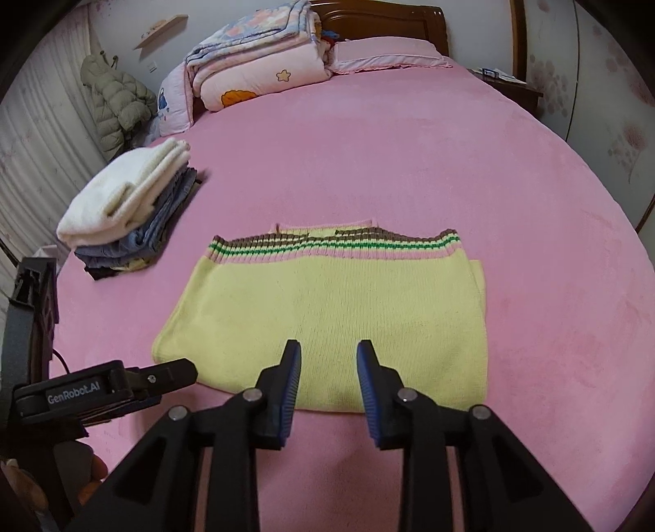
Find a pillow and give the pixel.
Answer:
[385, 55]

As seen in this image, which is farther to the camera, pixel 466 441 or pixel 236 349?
pixel 236 349

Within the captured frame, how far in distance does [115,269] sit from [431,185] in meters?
0.600

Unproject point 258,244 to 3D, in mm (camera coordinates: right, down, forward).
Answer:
(-85, -46, 293)

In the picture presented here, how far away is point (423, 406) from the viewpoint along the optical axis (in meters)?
0.078

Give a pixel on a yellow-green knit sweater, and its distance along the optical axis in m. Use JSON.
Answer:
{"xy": [327, 310], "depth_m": 0.229}

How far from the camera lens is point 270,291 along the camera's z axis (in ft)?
0.835

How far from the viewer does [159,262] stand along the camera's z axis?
36.3 centimetres

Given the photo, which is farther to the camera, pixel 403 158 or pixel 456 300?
pixel 403 158

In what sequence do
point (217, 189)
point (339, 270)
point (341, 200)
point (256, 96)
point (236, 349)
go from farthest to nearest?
point (256, 96), point (217, 189), point (341, 200), point (339, 270), point (236, 349)

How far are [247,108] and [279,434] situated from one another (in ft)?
3.703

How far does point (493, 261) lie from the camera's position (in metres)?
0.233

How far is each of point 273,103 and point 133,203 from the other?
2.370 ft

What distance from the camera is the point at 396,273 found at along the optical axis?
23.5 cm

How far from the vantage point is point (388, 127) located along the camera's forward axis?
454 mm

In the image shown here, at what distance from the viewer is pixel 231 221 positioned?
0.367 meters

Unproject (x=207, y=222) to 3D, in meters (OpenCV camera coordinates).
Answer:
(-0.208, -0.102, 0.384)

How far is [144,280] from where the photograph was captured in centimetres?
34.4

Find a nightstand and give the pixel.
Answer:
(511, 88)

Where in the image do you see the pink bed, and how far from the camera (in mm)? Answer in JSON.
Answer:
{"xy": [409, 163], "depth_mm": 361}

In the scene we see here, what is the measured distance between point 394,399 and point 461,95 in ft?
2.944
